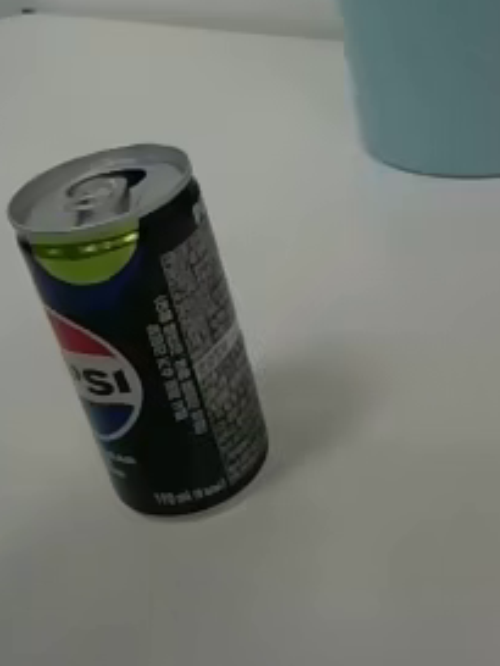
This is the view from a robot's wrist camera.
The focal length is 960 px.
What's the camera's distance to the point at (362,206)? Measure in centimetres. 44.6cm
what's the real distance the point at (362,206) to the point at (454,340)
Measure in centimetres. 12.1cm
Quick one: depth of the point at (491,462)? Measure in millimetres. 289mm
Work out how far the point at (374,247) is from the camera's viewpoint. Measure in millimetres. 410mm
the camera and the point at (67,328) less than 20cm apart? no
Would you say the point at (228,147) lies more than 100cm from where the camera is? no
